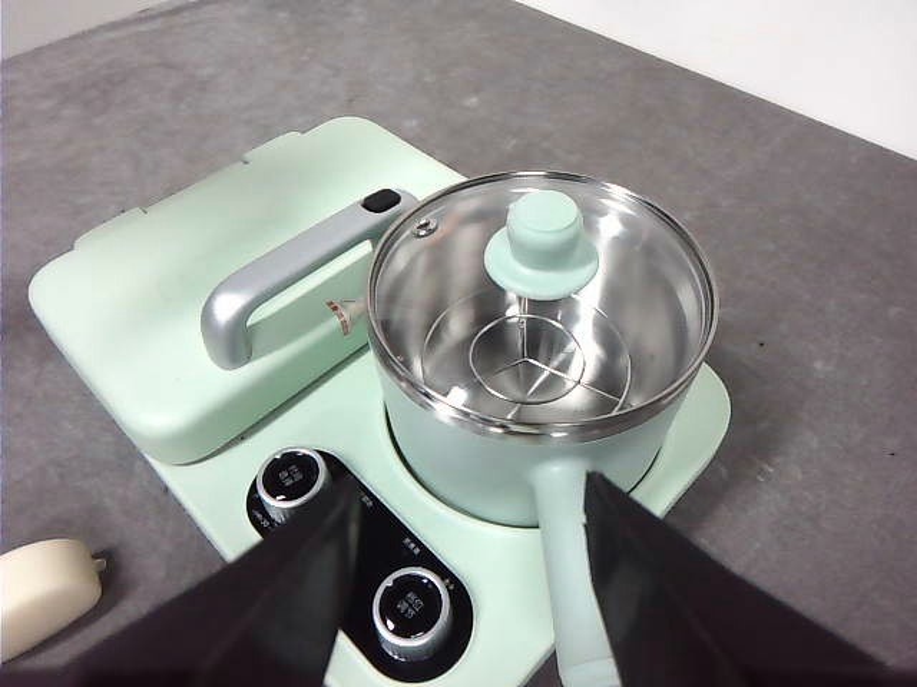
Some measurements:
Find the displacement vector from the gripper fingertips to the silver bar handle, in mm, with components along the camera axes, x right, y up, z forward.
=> (-106, 59, 195)
